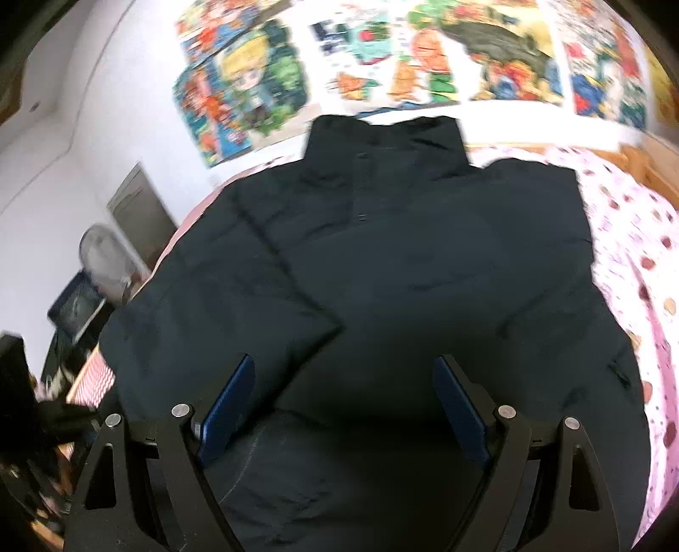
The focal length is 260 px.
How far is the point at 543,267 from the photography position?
0.476 ft

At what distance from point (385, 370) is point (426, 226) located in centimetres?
12.4

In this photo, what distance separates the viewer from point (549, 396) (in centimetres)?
10.2

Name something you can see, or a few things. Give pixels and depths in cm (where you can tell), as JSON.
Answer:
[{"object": "fan", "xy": [106, 263]}, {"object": "pink spotted sheet", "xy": [637, 238]}, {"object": "folded sleeve", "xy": [229, 306], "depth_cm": 20.7}]

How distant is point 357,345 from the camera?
6.18 inches

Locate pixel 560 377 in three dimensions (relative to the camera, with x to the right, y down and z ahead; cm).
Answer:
(12.6, 5.3, 10.6)

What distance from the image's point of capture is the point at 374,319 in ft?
0.539

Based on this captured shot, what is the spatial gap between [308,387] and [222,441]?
0.081m

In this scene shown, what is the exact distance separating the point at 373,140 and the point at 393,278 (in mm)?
234

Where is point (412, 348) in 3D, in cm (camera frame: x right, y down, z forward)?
(4.0, 3.6, 14.5)

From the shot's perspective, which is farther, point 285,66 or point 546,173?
point 285,66

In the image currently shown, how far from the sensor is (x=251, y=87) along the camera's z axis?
19.97 inches

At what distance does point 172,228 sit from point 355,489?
4.703 feet

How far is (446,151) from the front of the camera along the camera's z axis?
0.905ft

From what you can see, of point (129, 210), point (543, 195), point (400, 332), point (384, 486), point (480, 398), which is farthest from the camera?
point (129, 210)

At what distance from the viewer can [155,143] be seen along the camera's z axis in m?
0.731

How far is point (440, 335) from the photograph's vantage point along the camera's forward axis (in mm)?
144

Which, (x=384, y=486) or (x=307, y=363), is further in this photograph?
(x=307, y=363)
